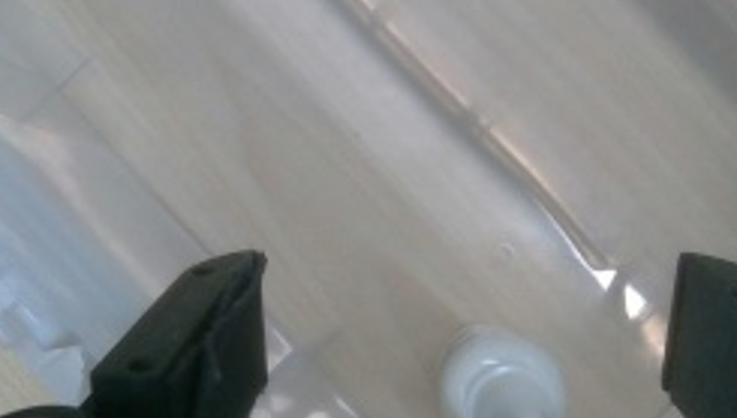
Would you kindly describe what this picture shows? Two dark gripper fingers are spread apart above a light wood-grain surface with clear plastic pieces or containers on it and a small, round white object that looks like a bottle seen from above.
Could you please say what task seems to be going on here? Possibly reaching for a small white bottle
Quick one: depth of the spot at [22, 266]? (Unit: inches) Reply in plain English. It's roughly 4.6 inches from the lens.
For this image, determine the depth of the spot at [305, 154]. (Unit: inches) Reply in plain English. Approximately 8.6 inches.
Distance of the small white bottle at [506, 410] from the lens? (Unit: inches) Reply in plain English. Around 8.1 inches.
How far does the camera sit from the spot at [573, 302]? (Unit: inches) Reply in plain English. About 8.2 inches.
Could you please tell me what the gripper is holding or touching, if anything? The gripper does not appear to be holding anything, as its fingers are open and apart.
